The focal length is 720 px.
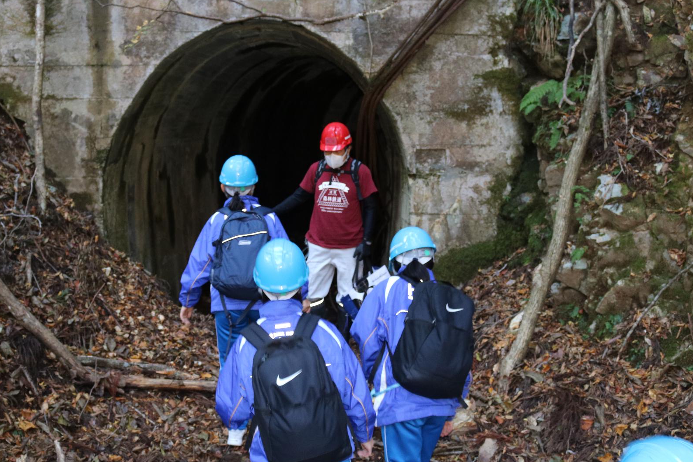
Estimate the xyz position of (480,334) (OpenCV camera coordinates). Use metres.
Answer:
(1.10, 0.84, 5.95)

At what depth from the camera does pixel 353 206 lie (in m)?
6.09

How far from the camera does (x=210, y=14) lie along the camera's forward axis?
6548mm

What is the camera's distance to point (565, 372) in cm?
511

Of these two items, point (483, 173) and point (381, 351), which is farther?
point (483, 173)

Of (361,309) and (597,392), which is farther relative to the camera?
(597,392)

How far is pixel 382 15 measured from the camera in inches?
256

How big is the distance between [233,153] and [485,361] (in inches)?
239

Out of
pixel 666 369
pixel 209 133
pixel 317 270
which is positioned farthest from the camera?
pixel 209 133

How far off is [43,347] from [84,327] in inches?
27.8

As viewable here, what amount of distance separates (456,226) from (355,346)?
157cm

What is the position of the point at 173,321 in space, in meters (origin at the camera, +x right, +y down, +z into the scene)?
(-1.60, 0.84, 6.62)

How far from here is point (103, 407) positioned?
4.99 meters

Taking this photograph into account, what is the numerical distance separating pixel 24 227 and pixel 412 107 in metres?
3.59

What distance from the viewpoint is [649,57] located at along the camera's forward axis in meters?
5.77

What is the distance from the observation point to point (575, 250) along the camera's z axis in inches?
225

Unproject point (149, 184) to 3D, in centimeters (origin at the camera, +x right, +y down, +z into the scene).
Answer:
(-223, -53, 805)

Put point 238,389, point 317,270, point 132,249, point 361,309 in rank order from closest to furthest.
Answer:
1. point 238,389
2. point 361,309
3. point 317,270
4. point 132,249

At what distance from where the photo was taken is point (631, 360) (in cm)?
498

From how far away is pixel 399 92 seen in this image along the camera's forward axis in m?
6.72

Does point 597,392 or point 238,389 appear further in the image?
point 597,392

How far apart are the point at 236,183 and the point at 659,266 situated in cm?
305

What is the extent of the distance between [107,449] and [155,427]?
1.35ft
